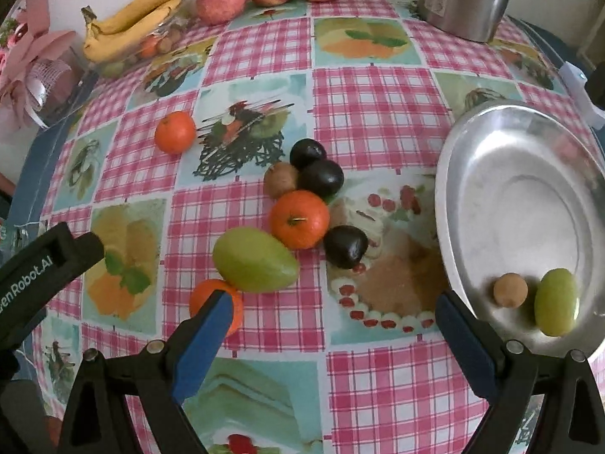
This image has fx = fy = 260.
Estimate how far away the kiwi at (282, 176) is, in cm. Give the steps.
True span ≈ 2.5 cm
Edge pixels: (263, 187), (296, 170)
Span in pixels = sqrt((296 - 263)^2 + (187 - 170)^2) = 37 px
Depth = focal length * true span / span in pixels = 260 * 2.5 / 37 = 17.6 cm
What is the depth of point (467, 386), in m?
0.131
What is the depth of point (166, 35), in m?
0.240
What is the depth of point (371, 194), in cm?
18.1
